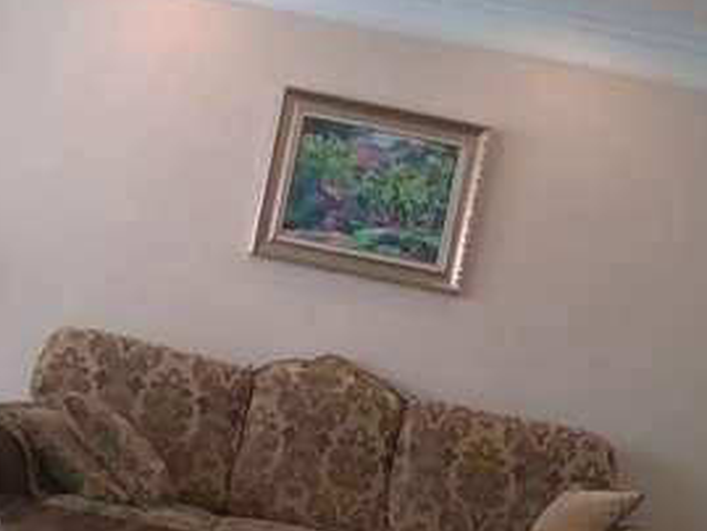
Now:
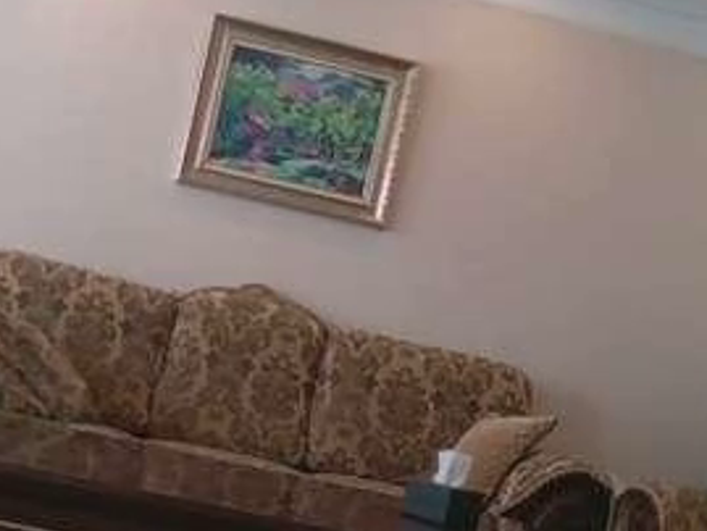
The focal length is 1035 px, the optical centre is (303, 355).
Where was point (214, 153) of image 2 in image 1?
[287, 225]
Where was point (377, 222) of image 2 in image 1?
[452, 288]
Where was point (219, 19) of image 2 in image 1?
[289, 92]
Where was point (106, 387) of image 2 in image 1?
[184, 465]
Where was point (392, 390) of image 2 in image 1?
[472, 462]
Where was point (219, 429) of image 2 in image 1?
[297, 505]
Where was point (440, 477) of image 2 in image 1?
out of view
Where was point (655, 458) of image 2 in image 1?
out of view
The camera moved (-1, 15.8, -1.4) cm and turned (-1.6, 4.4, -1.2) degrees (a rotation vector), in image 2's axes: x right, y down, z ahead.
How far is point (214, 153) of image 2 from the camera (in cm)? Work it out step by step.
In image 1: (287, 225)
Lens distortion: small
Corrected for the turn = (287, 225) rotated by (1.6, -4.4, 1.2) degrees = (210, 194)
Disparity in y = 194 - 153 = 41 px
Pixels from centre = 194 - 355 = -161 px
Depth = (focal length · move down - pixels from centre · move ahead) / disparity = (1035 · 15.8 - (-161) · (-1.4)) / 41 = (16353 - 225.4) / 41 = 16127.6 / 41 = 393.4 cm
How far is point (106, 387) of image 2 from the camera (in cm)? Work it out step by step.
In image 1: (184, 465)
Lens distortion: small
Corrected for the turn = (184, 465) rotated by (1.6, -4.4, 1.2) degrees = (101, 434)
Disparity in y = 434 - 387 = 47 px
Pixels from centre = 434 - 355 = 79 px
Depth = (focal length · move down - pixels from centre · move ahead) / disparity = (1035 · 15.8 - 79 · (-1.4)) / 47 = (16353 - (-110.6)) / 47 = 16463.6 / 47 = 350.3 cm
